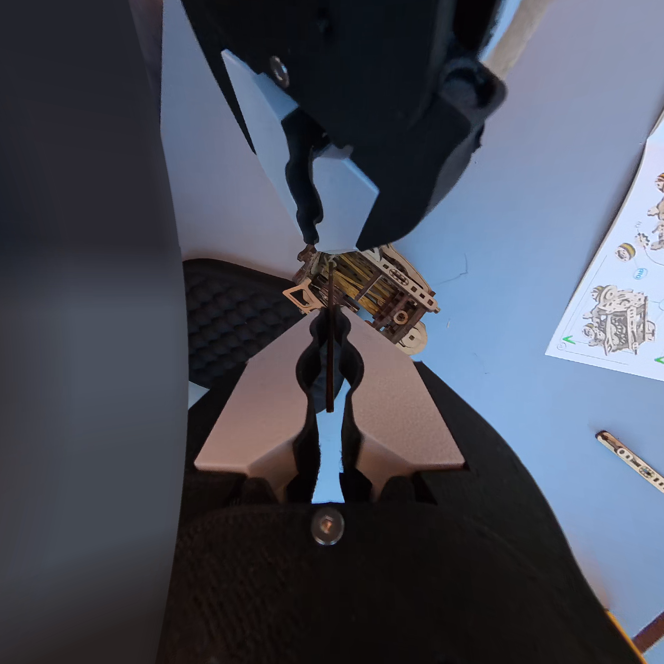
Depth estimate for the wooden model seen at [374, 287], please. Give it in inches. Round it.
around 7 in
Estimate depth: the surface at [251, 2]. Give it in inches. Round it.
around 2 in
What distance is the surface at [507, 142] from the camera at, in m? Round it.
around 0.19 m
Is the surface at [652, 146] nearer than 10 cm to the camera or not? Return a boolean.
false
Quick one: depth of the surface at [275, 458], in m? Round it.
around 0.07 m
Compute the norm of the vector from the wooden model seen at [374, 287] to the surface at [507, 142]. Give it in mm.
around 140 mm
